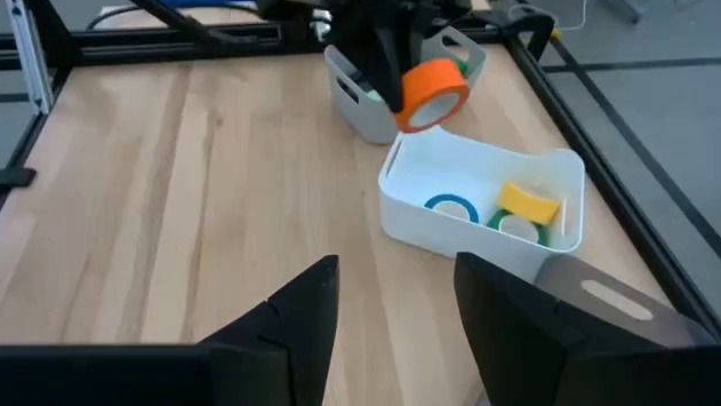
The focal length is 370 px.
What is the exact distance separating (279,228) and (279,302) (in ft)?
1.174

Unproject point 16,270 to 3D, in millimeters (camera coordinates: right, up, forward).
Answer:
(-357, -70, 381)

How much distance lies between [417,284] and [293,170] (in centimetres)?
21.1

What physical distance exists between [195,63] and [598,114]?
1947mm

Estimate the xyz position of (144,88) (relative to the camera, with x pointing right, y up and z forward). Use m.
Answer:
(-0.328, 0.174, 0.560)

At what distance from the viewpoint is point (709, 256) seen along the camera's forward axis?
138.8cm

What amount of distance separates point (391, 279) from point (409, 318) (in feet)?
0.146

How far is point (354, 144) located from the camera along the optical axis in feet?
1.655

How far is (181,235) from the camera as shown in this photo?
412 mm

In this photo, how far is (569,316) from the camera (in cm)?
6.7

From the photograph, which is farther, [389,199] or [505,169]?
[505,169]

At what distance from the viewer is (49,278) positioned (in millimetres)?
377

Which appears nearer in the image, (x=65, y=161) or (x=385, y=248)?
(x=385, y=248)

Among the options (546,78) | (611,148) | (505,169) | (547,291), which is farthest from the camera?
(611,148)

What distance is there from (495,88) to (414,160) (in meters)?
0.237

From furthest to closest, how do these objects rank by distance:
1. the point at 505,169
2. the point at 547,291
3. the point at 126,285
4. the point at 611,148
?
the point at 611,148 > the point at 505,169 > the point at 126,285 > the point at 547,291

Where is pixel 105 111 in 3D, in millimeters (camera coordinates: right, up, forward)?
(-366, 131, 528)

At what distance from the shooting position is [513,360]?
72 millimetres

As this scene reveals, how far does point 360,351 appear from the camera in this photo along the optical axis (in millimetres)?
345

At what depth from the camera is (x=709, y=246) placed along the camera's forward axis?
1412 mm

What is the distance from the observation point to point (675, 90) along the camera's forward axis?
2006 millimetres

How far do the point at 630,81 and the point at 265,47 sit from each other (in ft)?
7.326
